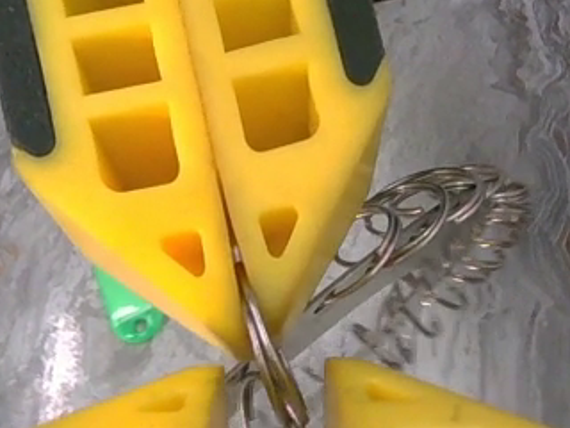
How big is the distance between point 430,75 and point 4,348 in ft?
0.754

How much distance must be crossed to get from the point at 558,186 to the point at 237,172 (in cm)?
24.8

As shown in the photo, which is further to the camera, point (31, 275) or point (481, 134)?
point (481, 134)

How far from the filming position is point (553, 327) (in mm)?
274

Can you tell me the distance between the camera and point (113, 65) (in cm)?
9.4

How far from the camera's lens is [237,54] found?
0.090 metres

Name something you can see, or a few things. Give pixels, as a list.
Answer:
- ring (268, 346)

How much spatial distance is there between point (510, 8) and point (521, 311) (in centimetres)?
17.1

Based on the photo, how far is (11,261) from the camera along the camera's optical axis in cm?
30.7

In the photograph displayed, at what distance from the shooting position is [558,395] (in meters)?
0.262

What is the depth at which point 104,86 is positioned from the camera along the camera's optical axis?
0.097 m

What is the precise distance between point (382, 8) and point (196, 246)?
30.8cm

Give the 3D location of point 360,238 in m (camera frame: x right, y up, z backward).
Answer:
(0.032, -0.010, -0.302)

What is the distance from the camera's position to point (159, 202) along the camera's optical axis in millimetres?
89

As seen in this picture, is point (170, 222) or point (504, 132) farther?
point (504, 132)

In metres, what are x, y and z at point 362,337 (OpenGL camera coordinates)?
(0.030, -0.047, -0.278)

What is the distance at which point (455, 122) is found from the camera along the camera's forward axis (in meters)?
0.327

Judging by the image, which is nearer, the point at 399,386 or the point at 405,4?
the point at 399,386
